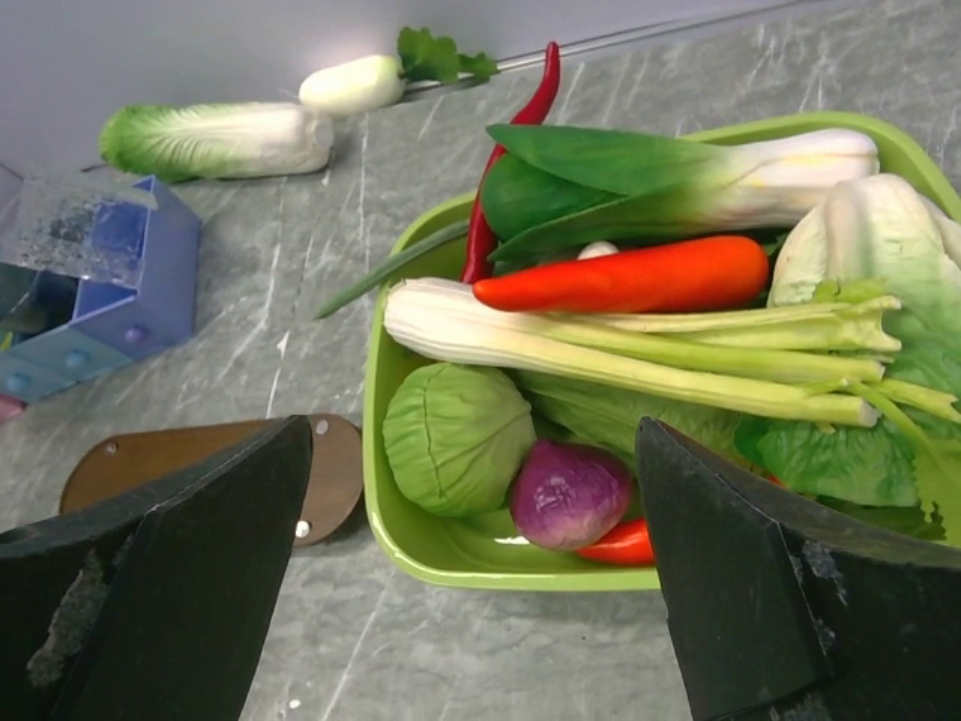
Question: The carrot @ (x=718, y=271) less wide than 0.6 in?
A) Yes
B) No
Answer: B) No

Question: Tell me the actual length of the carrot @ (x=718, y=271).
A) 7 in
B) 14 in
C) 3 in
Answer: A) 7 in

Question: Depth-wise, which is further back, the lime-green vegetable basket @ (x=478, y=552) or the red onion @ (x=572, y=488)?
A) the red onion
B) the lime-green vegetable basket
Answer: B) the lime-green vegetable basket

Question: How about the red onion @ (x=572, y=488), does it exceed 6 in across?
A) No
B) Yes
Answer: A) No

